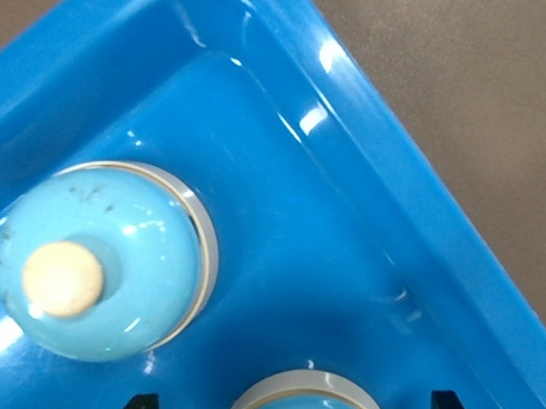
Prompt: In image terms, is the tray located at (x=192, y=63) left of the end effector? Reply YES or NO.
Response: YES.

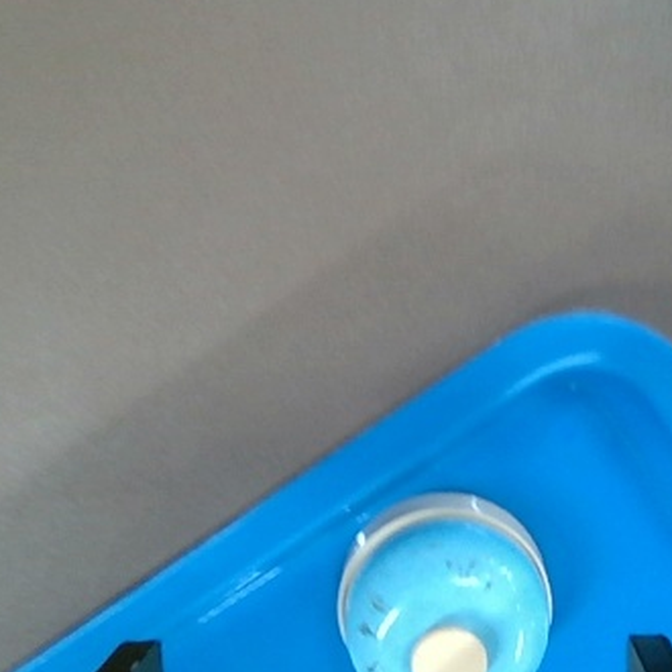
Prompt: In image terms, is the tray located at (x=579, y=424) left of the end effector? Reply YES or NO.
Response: NO.

